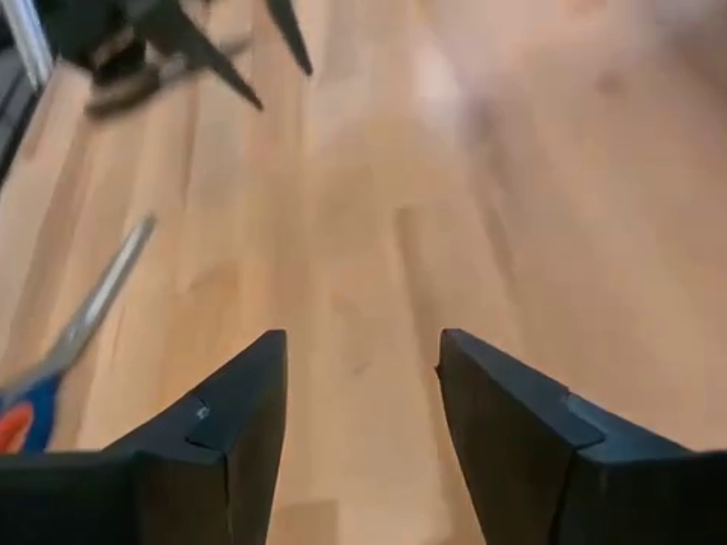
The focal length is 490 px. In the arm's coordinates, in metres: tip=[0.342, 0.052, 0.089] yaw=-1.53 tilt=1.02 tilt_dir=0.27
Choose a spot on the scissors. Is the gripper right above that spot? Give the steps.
Scissors: at (24, 380)
Going straight down, the gripper lands at: (458, 463)
Offset right in the image ≈ -0.236 m
Offset up in the image ≈ 0.063 m
Image right, in the arm's axes = (cos(yaw), sin(yaw)) = (cos(-1.53), sin(-1.53)) = (0.041, -0.999)
Image up, in the arm's axes = (-sin(yaw), cos(yaw)) = (0.999, 0.041)
Move = offset right · image right + offset up · image up = -0.236 · (0.041, -0.999) + 0.063 · (0.999, 0.041) = (0.053, 0.238) m
Target = tip + move = (0.342, 0.052) + (0.053, 0.238) = (0.395, 0.290) m
Length of the move = √(0.053² + 0.238²) = 0.244 m
Lined up (within 0.02 m)? 0.244 ≥ 0.02, so no
